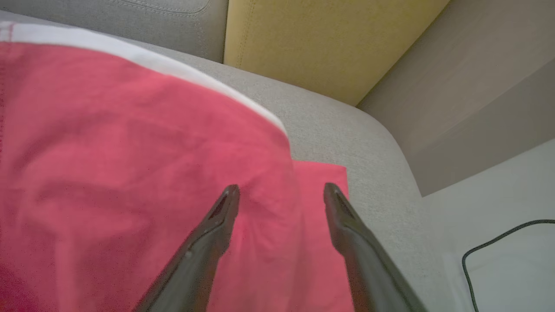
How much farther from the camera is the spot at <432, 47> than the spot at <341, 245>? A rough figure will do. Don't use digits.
Two hundred fifty-eight millimetres.
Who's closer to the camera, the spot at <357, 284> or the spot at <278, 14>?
The spot at <357, 284>.
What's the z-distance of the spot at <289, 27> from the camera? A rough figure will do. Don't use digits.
Three hundred twenty-two millimetres.
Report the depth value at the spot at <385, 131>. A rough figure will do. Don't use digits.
Three hundred seventy-three millimetres.
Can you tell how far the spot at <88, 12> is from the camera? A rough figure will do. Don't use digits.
Three hundred eleven millimetres.
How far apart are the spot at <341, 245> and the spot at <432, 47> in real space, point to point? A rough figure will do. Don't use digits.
Four hundred eighteen millimetres.
